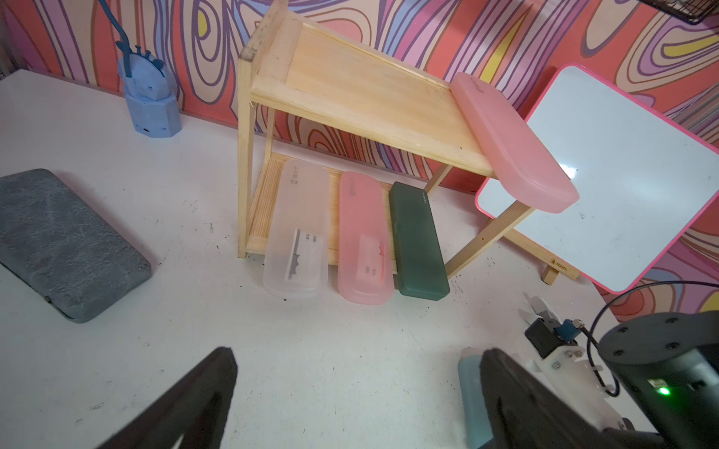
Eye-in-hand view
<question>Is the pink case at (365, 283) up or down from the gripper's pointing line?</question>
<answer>down</answer>
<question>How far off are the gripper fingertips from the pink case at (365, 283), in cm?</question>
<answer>roughly 22.9 cm</answer>
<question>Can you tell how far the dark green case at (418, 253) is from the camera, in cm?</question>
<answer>roughly 37.4 cm</answer>
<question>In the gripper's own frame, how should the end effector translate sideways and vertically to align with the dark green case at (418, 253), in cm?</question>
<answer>right 8.5 cm, down 12.1 cm</answer>
